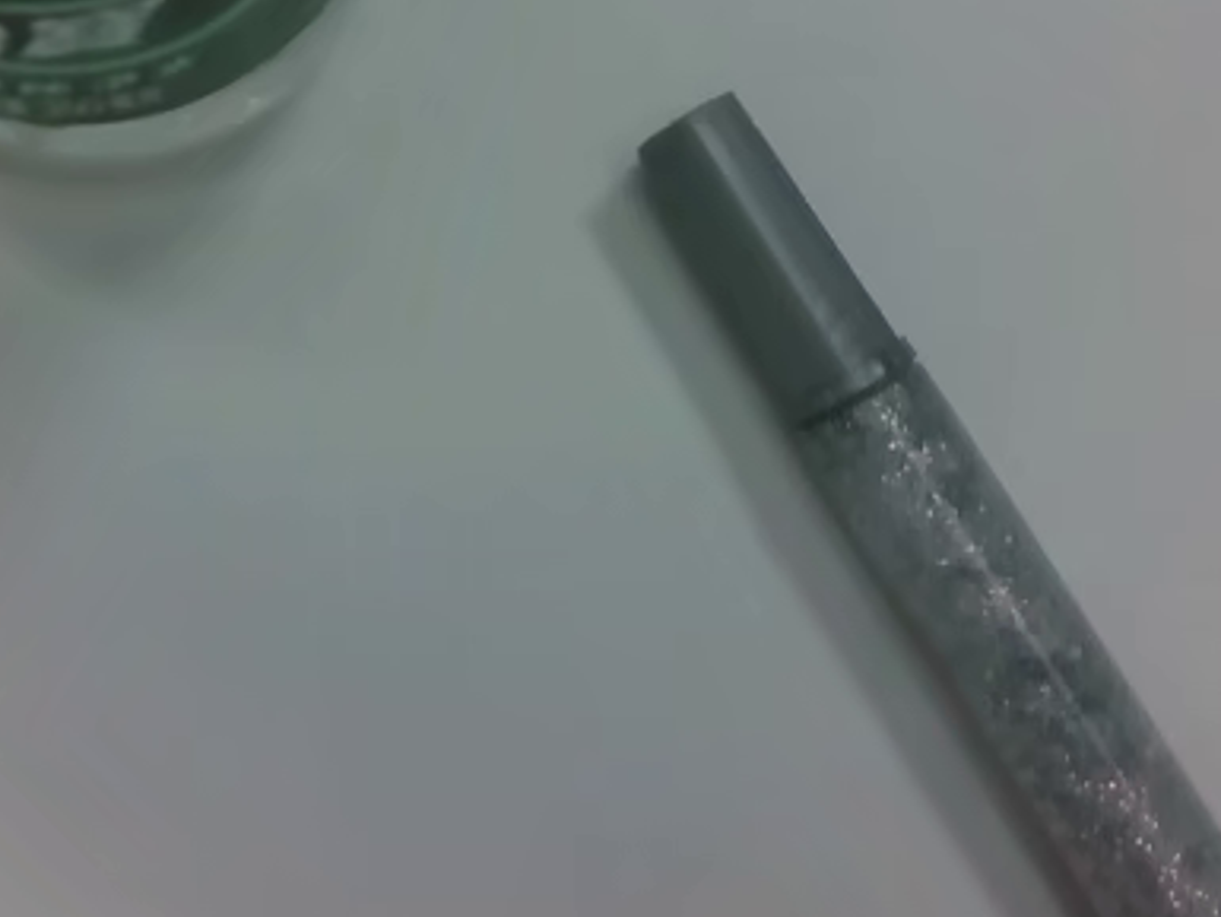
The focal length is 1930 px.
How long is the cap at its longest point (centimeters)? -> 3 cm.
